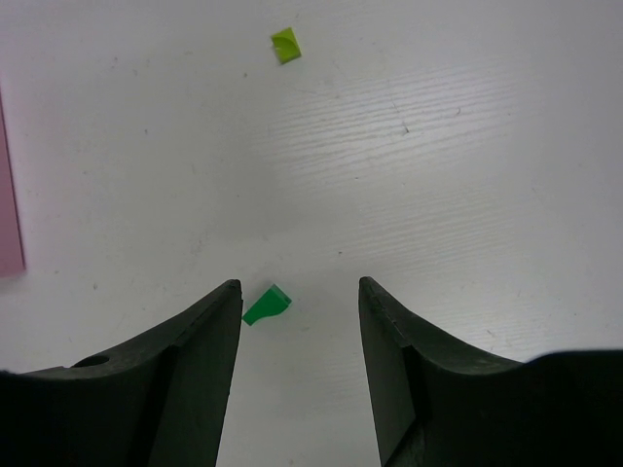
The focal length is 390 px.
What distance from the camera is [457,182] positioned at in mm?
272

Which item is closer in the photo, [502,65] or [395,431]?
[395,431]

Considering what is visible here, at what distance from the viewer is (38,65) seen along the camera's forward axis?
29.5 centimetres

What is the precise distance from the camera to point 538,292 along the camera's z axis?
273 millimetres

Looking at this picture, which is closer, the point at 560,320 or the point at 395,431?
the point at 395,431

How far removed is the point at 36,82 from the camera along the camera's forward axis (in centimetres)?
29.7

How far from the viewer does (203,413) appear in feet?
0.310

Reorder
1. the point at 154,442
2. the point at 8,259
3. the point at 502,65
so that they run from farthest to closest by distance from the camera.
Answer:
the point at 8,259
the point at 502,65
the point at 154,442

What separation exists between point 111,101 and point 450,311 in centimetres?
30.0

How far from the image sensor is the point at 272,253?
290 millimetres

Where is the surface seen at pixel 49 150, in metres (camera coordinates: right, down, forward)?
(-0.209, -0.068, 0.300)

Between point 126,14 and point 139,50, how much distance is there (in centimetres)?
2.8

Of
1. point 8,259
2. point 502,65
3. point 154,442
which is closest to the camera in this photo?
point 154,442

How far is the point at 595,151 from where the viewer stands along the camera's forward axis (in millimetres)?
261

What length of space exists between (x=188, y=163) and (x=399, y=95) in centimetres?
16.3

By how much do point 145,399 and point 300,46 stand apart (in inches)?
10.55

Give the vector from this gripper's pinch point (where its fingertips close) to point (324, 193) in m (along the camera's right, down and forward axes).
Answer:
(0.013, -0.051, 0.133)

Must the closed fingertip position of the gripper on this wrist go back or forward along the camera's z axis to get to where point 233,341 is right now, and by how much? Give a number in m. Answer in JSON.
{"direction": "back", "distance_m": 0.022}

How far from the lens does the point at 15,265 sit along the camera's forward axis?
0.298m

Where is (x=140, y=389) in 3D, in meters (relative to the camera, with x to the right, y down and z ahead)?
(-0.028, 0.025, 0.061)

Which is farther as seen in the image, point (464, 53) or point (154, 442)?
point (464, 53)

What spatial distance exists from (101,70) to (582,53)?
34.5 centimetres

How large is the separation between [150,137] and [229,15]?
0.107m

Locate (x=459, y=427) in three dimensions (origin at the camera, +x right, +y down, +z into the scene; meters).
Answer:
(0.021, 0.027, 0.054)

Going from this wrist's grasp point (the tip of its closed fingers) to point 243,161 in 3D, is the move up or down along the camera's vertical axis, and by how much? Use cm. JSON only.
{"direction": "up", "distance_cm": 7.4}

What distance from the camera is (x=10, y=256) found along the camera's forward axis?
292 mm

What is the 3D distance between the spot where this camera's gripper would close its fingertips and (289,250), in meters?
0.140
